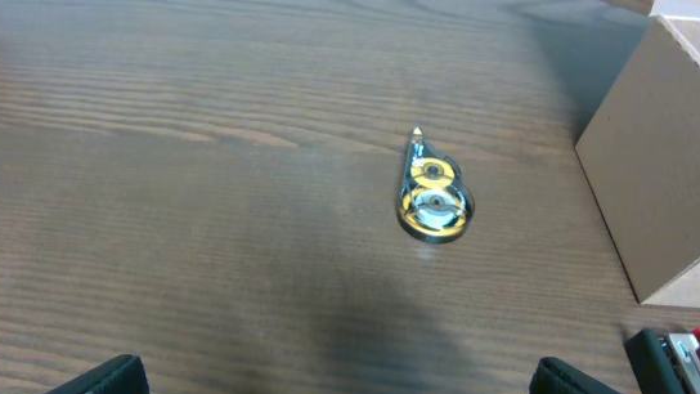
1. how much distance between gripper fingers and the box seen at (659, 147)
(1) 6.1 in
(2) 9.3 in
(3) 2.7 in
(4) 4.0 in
2
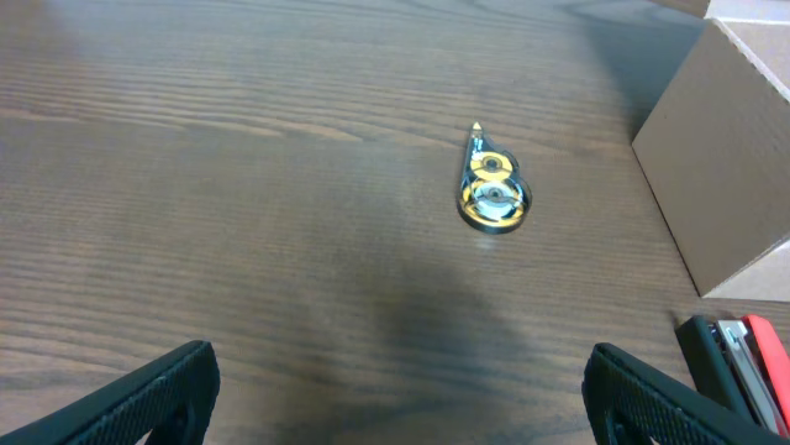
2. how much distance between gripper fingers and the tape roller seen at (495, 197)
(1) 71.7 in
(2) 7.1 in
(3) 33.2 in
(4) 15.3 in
2
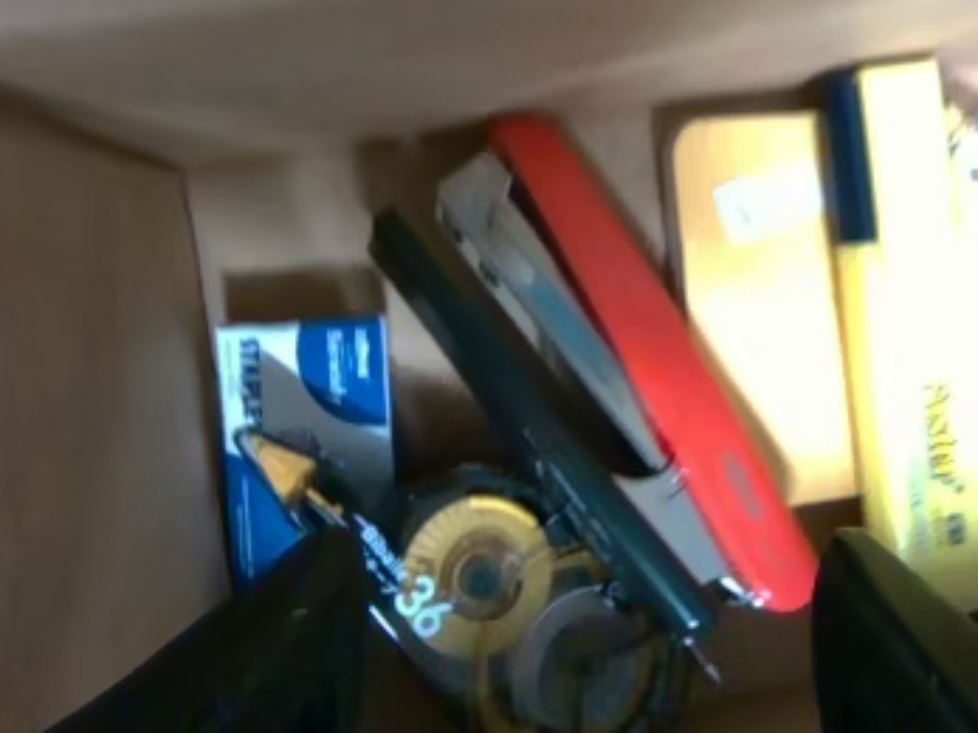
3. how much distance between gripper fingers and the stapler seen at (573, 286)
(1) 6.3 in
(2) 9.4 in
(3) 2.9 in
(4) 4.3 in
3
